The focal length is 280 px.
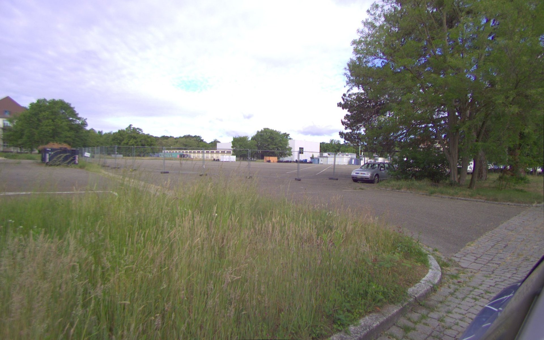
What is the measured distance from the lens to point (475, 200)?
1193 centimetres

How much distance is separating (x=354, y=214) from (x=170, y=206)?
525 centimetres

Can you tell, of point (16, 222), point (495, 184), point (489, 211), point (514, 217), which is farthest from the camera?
point (495, 184)

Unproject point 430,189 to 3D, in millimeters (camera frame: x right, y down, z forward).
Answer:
(8075, 1096, 14038)

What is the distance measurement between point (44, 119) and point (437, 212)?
7886 centimetres

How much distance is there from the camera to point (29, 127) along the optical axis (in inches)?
2455

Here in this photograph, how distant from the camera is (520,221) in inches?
310

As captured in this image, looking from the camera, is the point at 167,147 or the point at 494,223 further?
the point at 167,147

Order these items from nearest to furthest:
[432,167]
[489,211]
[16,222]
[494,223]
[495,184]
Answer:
[16,222] → [494,223] → [489,211] → [432,167] → [495,184]

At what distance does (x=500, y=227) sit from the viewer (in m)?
7.12

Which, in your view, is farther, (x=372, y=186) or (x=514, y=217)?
(x=372, y=186)

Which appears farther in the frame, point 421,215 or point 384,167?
point 384,167

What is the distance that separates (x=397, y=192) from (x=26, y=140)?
243ft

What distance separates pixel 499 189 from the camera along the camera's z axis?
1465 centimetres

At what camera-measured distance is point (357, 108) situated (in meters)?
23.0

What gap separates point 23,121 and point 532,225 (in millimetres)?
78885

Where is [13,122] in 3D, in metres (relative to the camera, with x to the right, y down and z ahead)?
(-64.72, -10.88, 71.35)

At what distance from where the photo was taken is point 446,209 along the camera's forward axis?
910cm

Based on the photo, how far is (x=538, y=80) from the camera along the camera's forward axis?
383 inches

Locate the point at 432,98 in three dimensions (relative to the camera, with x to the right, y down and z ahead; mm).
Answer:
(7849, -3141, 13453)

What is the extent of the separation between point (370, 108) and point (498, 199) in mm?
12509

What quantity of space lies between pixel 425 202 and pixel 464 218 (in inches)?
116

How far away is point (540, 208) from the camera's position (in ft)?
35.0
